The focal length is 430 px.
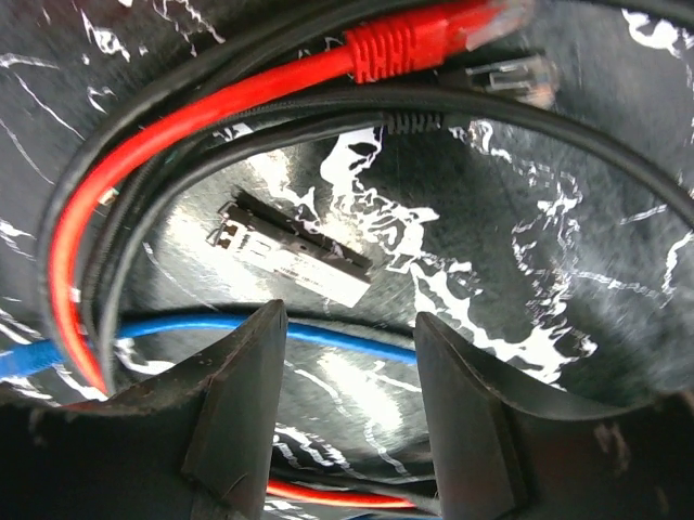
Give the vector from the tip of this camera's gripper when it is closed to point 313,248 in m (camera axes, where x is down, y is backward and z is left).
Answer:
(-0.025, -0.002, 0.011)

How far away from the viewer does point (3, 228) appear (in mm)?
157

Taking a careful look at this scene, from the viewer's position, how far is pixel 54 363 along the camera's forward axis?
0.185 meters

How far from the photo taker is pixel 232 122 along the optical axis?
113mm

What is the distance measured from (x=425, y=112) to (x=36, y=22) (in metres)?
0.108

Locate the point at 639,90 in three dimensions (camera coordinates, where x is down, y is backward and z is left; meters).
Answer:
(-0.048, -0.115, -0.079)

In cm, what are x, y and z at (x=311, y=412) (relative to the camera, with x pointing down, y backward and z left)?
(7.5, -21.5, 2.0)

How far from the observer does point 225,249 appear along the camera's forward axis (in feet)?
0.477

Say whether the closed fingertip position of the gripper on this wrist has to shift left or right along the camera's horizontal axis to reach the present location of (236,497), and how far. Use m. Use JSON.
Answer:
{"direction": "left", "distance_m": 0.024}

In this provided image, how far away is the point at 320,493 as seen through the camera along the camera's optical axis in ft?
0.779

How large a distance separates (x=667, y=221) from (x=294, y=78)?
0.127 meters

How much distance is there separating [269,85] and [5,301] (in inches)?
6.48

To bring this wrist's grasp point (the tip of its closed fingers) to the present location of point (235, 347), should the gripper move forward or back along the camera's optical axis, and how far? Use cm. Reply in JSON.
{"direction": "back", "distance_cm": 4.6}

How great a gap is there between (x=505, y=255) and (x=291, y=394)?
122 millimetres

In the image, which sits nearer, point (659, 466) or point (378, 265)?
point (659, 466)

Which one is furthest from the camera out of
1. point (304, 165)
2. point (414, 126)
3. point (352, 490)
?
point (352, 490)

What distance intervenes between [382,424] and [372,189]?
0.437ft

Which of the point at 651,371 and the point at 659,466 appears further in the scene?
the point at 651,371

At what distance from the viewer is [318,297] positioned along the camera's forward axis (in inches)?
6.60

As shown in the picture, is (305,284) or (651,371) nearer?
(305,284)

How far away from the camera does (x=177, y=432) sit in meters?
0.062

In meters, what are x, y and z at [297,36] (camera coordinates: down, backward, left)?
(-0.051, -0.094, 0.012)

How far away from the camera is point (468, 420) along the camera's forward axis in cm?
8.3

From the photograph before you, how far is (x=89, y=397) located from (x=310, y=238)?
0.161 m

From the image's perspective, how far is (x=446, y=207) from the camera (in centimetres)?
14.0

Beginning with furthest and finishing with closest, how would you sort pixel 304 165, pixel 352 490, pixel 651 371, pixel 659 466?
pixel 352 490 → pixel 651 371 → pixel 304 165 → pixel 659 466

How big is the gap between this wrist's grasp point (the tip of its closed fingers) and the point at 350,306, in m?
0.012
